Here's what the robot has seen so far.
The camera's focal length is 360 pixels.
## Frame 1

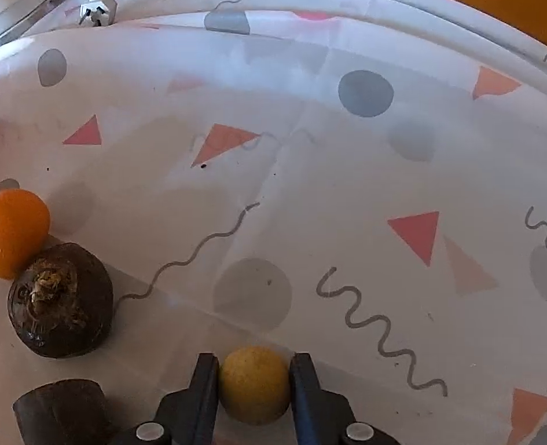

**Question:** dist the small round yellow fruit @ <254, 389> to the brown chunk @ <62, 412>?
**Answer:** 6.2 centimetres.

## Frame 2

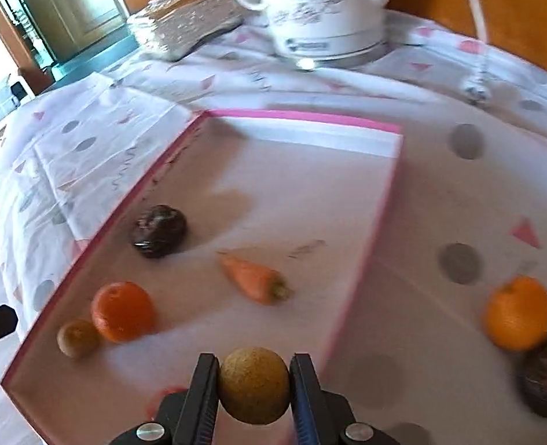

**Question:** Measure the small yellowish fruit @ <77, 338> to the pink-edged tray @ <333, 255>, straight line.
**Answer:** 17.5 centimetres.

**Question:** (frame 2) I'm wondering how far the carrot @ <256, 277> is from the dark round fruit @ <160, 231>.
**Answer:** 8.3 centimetres.

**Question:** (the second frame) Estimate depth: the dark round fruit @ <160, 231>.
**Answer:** 24.0 centimetres.

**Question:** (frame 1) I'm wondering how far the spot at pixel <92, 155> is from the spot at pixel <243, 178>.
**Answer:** 8.6 centimetres.

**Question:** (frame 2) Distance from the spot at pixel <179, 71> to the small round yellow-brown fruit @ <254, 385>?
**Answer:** 49.9 centimetres.

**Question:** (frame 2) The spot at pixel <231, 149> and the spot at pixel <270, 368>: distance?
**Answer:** 24.6 centimetres.

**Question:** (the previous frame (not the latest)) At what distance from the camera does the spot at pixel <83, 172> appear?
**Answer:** 16.9 centimetres.

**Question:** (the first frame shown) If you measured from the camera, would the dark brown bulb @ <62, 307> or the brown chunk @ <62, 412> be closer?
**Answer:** The brown chunk.

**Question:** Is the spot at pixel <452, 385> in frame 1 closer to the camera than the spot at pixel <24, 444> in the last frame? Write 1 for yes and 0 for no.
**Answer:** 1

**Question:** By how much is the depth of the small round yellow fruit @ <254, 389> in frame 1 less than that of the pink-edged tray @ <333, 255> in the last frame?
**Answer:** 12.3 centimetres.

